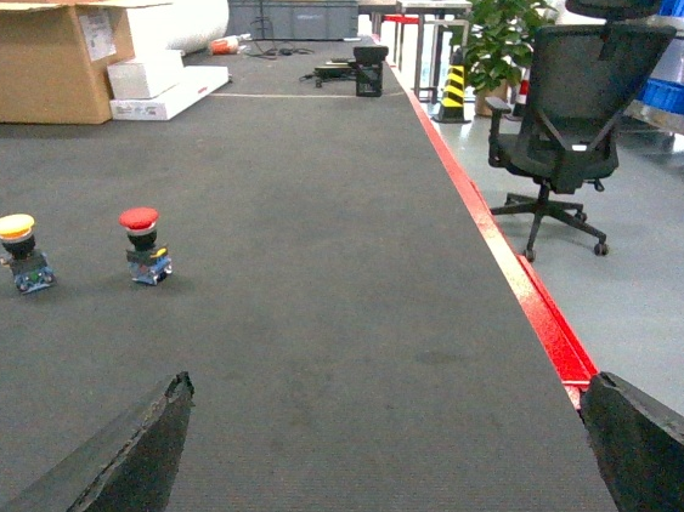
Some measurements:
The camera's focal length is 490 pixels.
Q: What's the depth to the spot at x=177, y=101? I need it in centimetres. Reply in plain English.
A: The camera sees the spot at x=177, y=101 at a depth of 124.7cm.
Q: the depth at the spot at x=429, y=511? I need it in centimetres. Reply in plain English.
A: The range from the camera to the spot at x=429, y=511 is 30.4cm.
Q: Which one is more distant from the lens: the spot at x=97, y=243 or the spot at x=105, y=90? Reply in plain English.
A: Comparing the spot at x=105, y=90 and the spot at x=97, y=243, the more distant object is the spot at x=105, y=90.
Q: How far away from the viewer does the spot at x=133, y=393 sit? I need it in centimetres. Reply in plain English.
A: The distance between the lens and the spot at x=133, y=393 is 38.8cm.
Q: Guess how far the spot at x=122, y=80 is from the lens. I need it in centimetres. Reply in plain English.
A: The distance from the camera to the spot at x=122, y=80 is 115.3cm.
